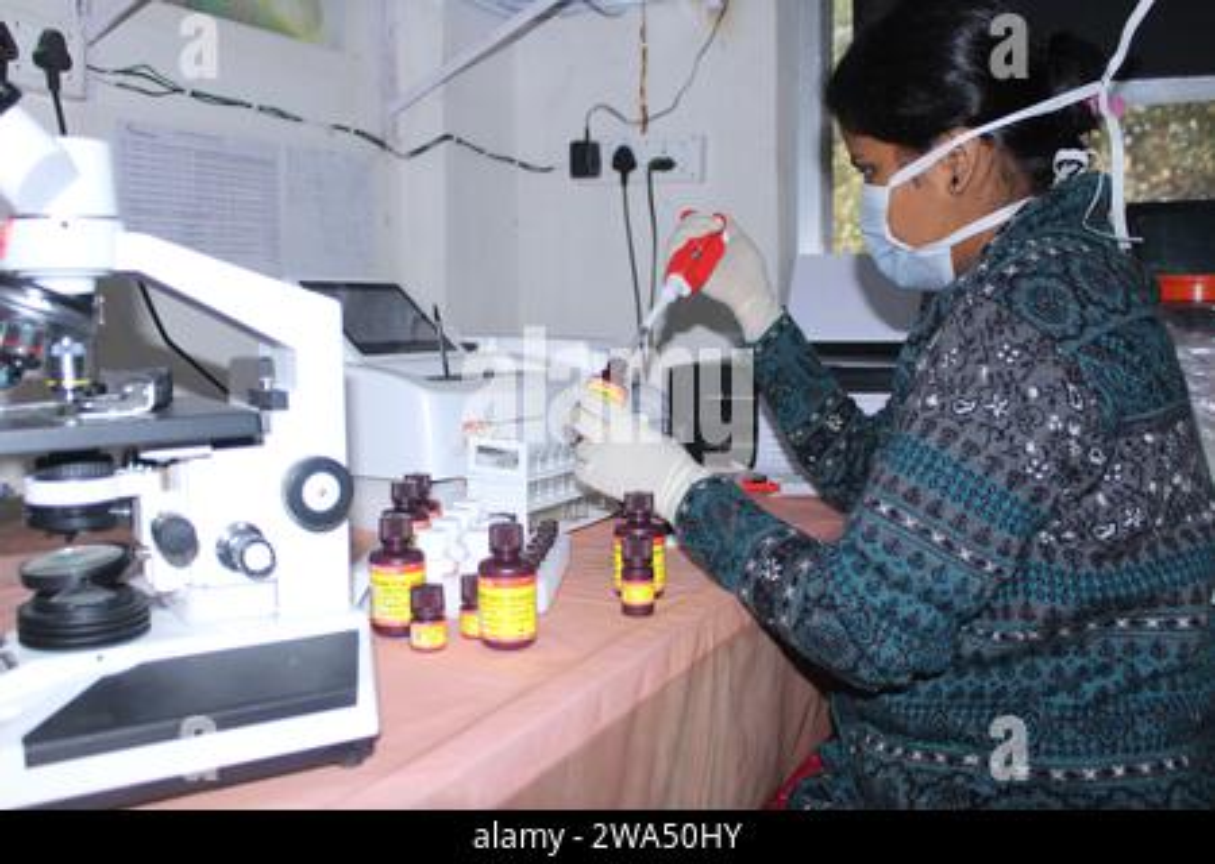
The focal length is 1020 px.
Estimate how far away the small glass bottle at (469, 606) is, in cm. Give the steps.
Edge pixels: (467, 573), (468, 639)
Real size ≈ 5.9 cm
Size in the image = √((468 − 467)² + (639 − 573)²) = 66 px
Depth = focal length × real size ÷ size in the image = 1020 × 5.9 ÷ 66 = 91.2 cm
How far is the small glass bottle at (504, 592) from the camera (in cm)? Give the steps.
Edge pixels: (508, 520), (507, 649)
Real size ≈ 11.0 cm
Size in the image = √((508 − 507)² + (649 − 520)²) = 129 px
Depth = focal length × real size ÷ size in the image = 1020 × 11.0 ÷ 129 = 87.0 cm
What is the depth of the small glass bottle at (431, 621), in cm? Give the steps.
Edge pixels: (428, 582), (428, 652)
Real size ≈ 6.1 cm
Size in the image = 652 − 582 = 70 px
Depth = focal length × real size ÷ size in the image = 1020 × 6.1 ÷ 70 = 88.9 cm
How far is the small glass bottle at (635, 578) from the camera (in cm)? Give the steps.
Edge pixels: (638, 529), (638, 616)
Real size ≈ 8.4 cm
Size in the image = 616 − 529 = 87 px
Depth = focal length × real size ÷ size in the image = 1020 × 8.4 ÷ 87 = 98.5 cm
